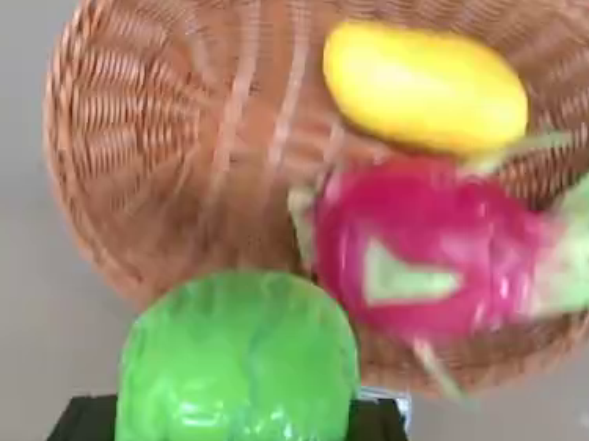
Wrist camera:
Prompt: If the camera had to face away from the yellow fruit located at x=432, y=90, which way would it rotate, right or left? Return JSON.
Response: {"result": "left"}

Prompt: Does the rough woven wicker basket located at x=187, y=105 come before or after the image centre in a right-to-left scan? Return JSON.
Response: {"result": "after"}

